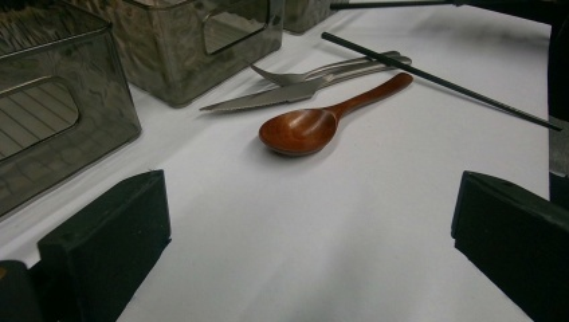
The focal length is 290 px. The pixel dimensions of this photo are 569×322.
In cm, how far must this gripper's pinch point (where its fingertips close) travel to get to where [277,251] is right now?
6.3

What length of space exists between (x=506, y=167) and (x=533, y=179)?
18mm

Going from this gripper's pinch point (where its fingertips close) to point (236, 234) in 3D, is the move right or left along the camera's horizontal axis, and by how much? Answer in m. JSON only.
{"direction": "left", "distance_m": 0.036}

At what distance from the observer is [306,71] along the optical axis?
287mm

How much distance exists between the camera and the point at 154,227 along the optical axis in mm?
81

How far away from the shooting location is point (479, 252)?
75 millimetres

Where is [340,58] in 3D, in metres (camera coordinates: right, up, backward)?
(0.060, 0.111, -0.313)

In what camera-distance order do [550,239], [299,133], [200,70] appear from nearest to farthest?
[550,239] → [299,133] → [200,70]

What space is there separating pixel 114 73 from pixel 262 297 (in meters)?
0.152

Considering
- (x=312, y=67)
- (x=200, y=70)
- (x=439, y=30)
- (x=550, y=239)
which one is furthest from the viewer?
(x=439, y=30)

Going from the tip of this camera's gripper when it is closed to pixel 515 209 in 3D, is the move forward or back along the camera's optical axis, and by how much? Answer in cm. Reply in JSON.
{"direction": "back", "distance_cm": 4.9}

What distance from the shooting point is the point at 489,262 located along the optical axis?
2.84 inches

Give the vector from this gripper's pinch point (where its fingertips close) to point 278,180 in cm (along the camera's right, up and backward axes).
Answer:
(-1.4, -0.5, -7.8)

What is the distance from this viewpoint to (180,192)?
179 mm

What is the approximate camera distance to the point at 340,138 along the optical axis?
0.736ft

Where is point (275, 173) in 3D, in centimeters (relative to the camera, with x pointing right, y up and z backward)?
(-0.6, -0.8, -19.5)

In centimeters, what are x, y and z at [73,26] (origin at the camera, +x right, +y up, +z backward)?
(-13.4, 8.6, -18.3)

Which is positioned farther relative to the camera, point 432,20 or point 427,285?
point 432,20

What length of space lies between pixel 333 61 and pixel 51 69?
24.2 centimetres

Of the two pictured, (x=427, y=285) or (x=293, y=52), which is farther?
(x=293, y=52)

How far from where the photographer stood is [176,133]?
214mm

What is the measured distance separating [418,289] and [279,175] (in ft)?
0.337

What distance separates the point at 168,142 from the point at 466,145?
229 millimetres

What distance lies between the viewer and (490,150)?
230 millimetres

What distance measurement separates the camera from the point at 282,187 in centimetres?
18.8

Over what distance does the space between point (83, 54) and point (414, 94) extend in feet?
0.852

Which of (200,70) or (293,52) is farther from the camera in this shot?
(293,52)
